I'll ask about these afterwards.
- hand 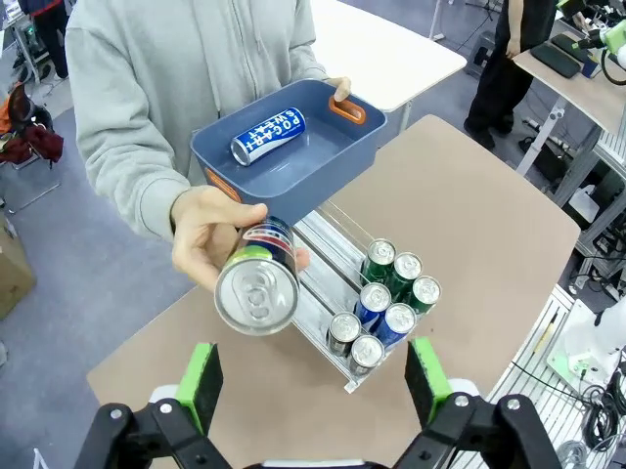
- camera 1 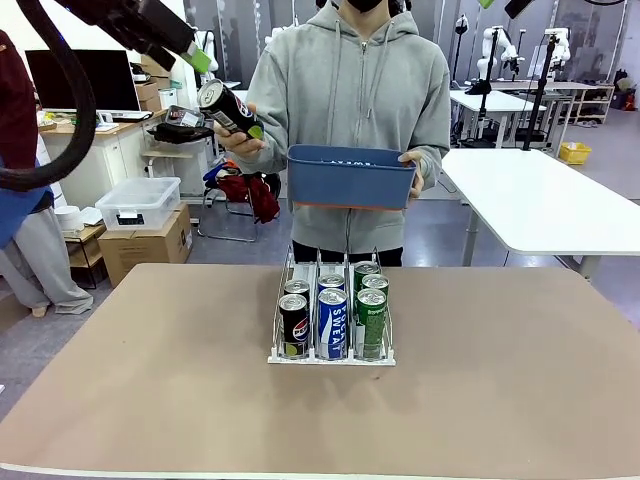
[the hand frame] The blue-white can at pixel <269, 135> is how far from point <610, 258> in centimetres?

208.5

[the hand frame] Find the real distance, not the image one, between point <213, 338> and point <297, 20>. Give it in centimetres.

68.7

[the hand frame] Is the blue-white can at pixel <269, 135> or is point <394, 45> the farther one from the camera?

point <394, 45>

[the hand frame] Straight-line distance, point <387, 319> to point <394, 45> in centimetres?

118.7

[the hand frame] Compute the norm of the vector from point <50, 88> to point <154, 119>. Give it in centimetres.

352.0

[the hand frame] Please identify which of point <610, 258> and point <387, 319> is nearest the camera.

point <387, 319>

